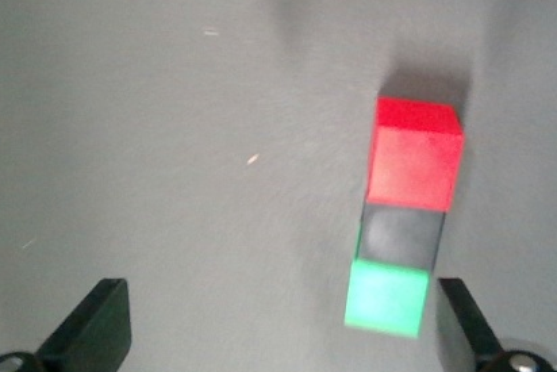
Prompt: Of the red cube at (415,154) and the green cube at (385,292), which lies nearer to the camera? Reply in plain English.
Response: Between the green cube at (385,292) and the red cube at (415,154), the nearer to the camera turns out to be the red cube.

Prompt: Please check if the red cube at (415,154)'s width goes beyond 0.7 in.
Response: Yes

